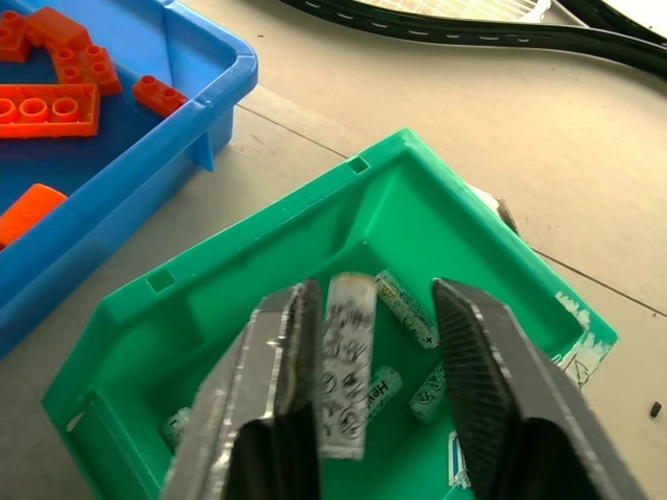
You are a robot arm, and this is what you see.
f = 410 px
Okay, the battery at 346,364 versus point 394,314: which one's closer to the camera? the battery at 346,364
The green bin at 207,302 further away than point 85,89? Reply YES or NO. NO
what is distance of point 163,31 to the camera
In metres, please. ~0.212 m
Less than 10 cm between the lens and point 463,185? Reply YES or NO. NO
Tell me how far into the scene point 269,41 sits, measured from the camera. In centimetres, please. ~29.2 cm
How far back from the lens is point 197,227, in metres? ~0.216 m
